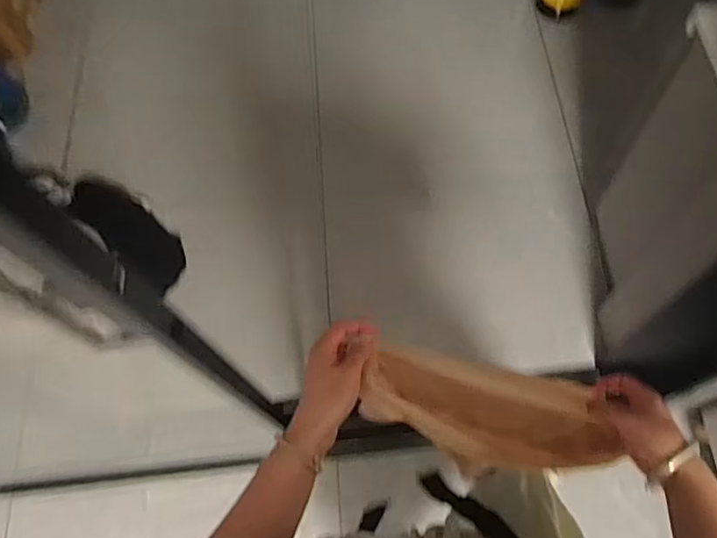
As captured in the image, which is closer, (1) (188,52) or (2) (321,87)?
(2) (321,87)

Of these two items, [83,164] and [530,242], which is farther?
[83,164]

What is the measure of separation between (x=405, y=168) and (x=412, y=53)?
0.484m

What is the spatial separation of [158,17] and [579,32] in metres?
1.531

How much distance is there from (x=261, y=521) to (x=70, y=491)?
52.64 inches

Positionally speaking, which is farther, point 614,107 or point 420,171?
point 614,107

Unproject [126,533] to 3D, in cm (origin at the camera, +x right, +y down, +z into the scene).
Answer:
(-58.3, 67.2, 149.3)

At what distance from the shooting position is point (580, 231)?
156.1cm

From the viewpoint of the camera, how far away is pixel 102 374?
1563mm

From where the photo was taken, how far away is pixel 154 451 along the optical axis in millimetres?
1505

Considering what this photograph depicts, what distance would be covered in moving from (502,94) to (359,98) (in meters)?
0.470

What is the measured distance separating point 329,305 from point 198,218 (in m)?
0.517

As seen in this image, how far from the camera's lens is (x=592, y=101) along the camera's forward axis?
1970 millimetres

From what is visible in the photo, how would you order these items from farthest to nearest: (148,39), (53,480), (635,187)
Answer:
(148,39) > (53,480) > (635,187)

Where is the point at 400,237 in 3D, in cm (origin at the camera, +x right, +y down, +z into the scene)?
(13.1, -9.5, 170.3)

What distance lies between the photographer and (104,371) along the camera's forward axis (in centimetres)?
156.0

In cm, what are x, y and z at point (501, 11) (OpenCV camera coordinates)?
(52.4, -93.4, 203.5)

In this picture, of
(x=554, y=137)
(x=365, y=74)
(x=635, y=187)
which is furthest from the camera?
(x=365, y=74)

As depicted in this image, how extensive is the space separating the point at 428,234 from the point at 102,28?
1.414 m

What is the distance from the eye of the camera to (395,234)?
170.8cm

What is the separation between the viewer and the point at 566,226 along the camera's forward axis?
1.576 metres

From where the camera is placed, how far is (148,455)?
59.40 inches

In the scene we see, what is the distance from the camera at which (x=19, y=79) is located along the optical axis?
210.9 cm
